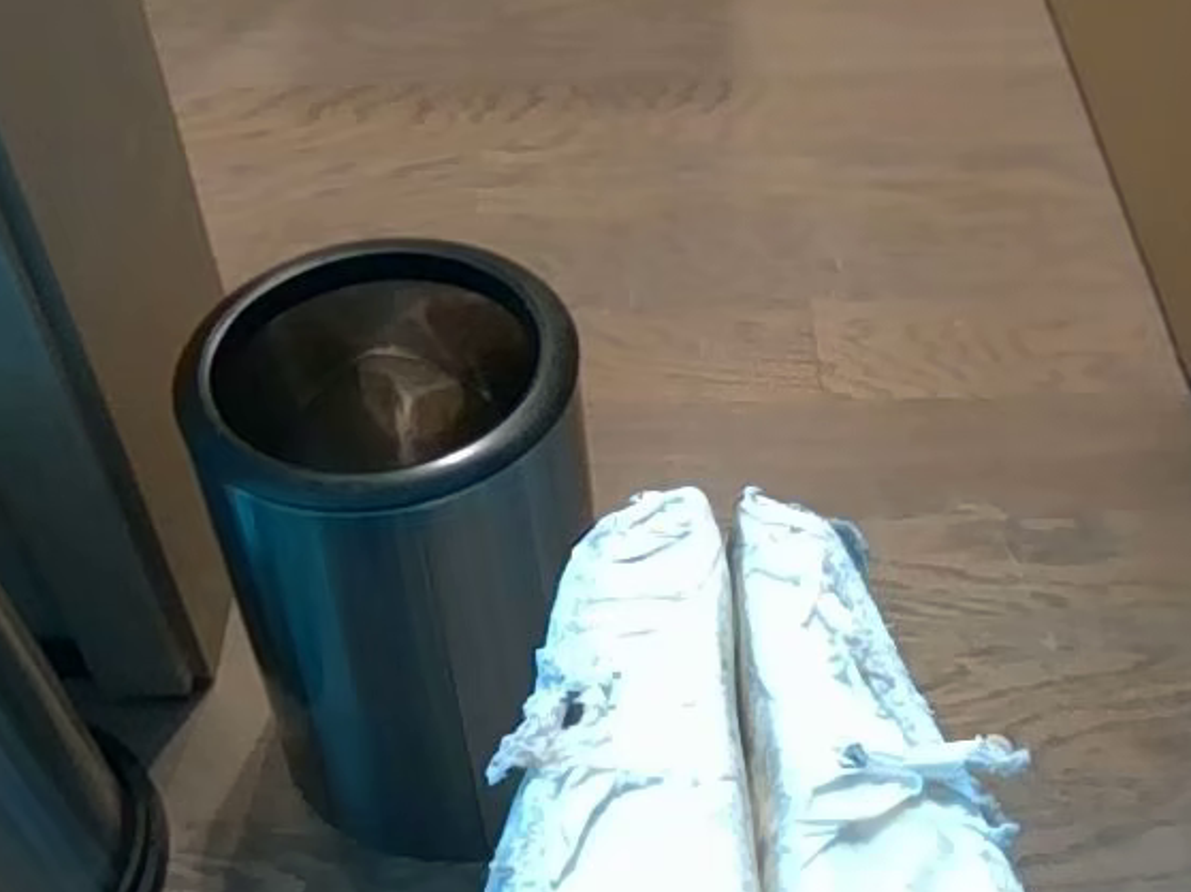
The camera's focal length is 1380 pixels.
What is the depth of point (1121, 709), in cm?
93.0
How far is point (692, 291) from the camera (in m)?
1.241
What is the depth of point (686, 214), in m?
1.319
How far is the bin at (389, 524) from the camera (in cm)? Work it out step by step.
Physical size ≈ 37.1 cm
Opposite edges: (365, 245), (418, 857)
Size in the image = √((418 − 365)² + (857 − 245)²) = 614 px
Depth = focal length × physical size / size in the image = 1380 × 37.1 / 614 = 83.4 cm
